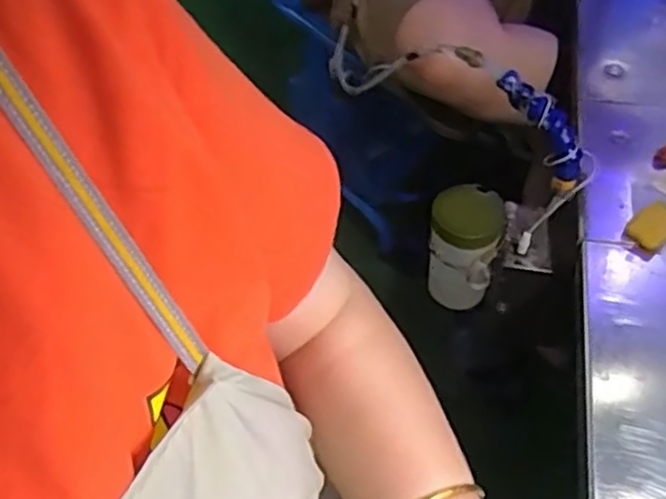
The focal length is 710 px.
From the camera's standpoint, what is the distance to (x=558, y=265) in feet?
2.418

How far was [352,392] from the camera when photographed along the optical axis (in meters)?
0.359

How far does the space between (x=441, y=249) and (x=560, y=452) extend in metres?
0.388

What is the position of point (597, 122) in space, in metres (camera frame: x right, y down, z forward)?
(0.284, -0.136, 0.763)

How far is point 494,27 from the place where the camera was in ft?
2.748

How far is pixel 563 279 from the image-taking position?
2.379 feet

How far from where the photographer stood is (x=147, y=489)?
0.218m

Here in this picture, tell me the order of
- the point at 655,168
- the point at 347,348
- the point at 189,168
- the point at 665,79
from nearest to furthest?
the point at 189,168, the point at 347,348, the point at 655,168, the point at 665,79

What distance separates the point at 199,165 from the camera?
23.4cm

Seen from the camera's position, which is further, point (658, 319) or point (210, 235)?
point (658, 319)

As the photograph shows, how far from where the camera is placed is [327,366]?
0.368 metres

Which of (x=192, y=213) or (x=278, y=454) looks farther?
(x=278, y=454)

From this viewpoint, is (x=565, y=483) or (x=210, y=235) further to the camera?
(x=565, y=483)

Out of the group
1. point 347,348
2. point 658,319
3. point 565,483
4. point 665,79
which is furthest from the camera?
point 565,483

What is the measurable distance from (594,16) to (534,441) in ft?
1.848

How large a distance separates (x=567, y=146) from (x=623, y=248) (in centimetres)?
11.0

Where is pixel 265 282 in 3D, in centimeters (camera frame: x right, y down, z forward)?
(-2.7, 1.3, 28.0)

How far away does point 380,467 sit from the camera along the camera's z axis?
1.140 feet

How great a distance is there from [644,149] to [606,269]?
15.8 centimetres

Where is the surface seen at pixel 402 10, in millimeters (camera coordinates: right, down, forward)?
(86, -295, 877)

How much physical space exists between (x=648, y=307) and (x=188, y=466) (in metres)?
0.524

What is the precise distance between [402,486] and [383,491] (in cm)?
1.1

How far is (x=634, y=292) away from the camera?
648 mm
